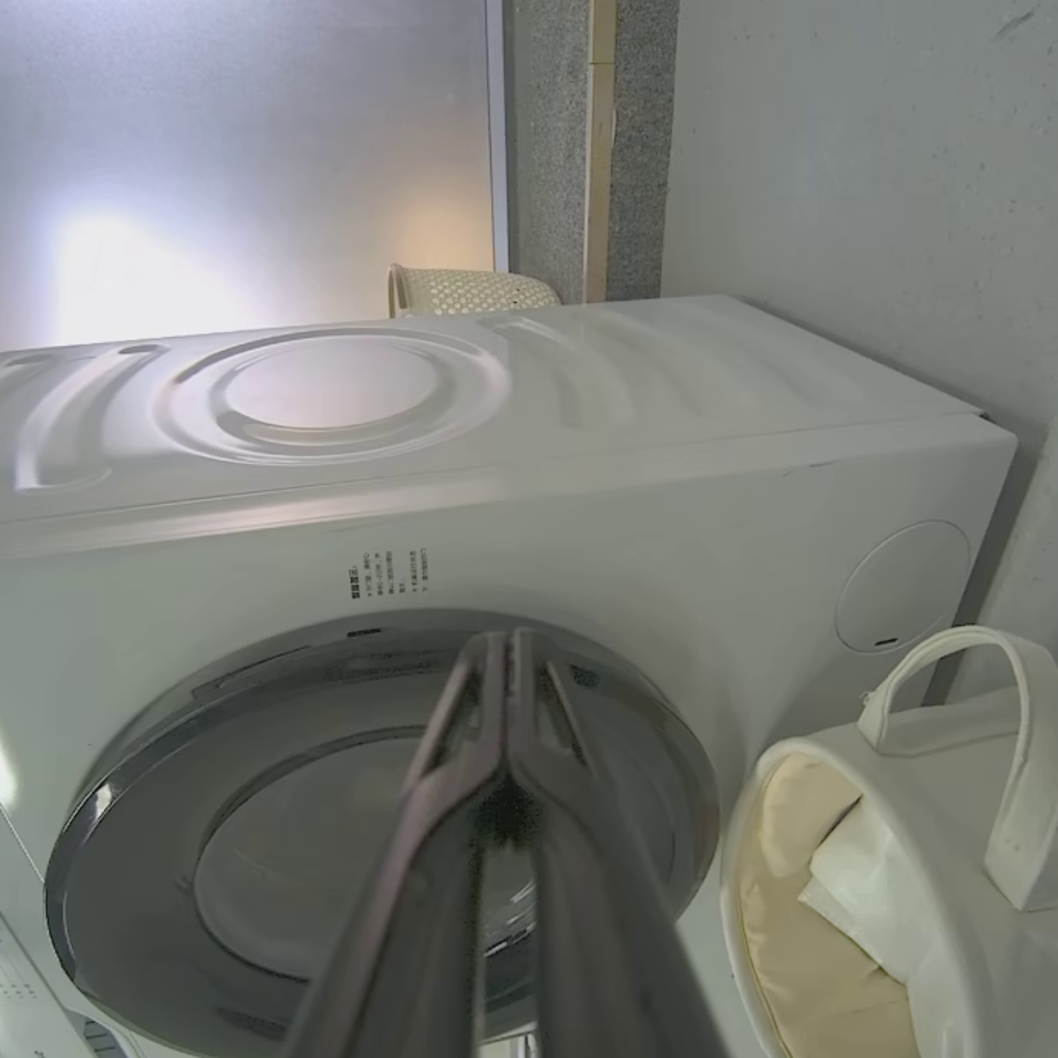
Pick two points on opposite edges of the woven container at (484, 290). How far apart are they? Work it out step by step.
Actual span ≈ 24.9 cm
Edge pixels: (388, 290), (553, 290)
Span in pixels = 553 - 388 = 165 px
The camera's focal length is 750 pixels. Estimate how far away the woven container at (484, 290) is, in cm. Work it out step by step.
Depth = focal length × actual span / span in pixels = 750 × 24.9 / 165 = 113.2 cm
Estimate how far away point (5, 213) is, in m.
1.09
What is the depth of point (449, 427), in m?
0.52
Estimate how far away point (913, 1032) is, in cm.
57.4
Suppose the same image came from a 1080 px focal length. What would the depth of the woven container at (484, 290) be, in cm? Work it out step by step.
Depth = focal length × actual span / span in pixels = 1080 × 24.9 / 165 = 163.0 cm
